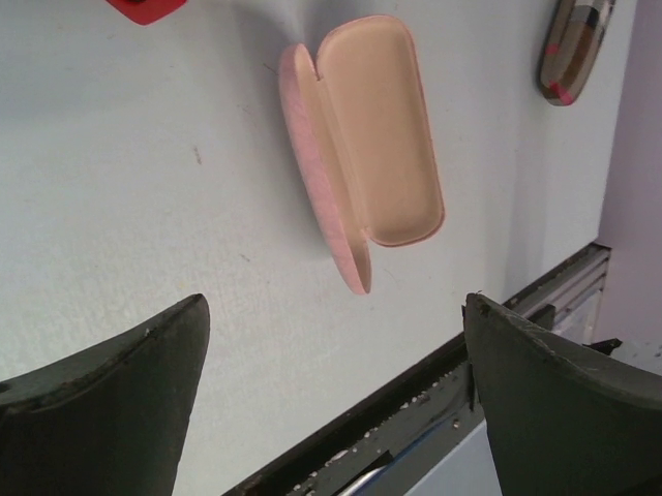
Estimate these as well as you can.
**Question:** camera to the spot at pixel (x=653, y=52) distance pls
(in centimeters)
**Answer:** Approx. 60.8 cm.

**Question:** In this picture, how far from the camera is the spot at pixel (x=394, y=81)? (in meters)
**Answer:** Approx. 0.279 m.

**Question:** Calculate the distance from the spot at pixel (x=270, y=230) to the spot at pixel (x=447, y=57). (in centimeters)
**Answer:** Approx. 20.7 cm.

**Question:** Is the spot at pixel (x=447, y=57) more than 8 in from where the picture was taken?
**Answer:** Yes.

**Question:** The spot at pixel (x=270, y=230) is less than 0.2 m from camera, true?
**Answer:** No.

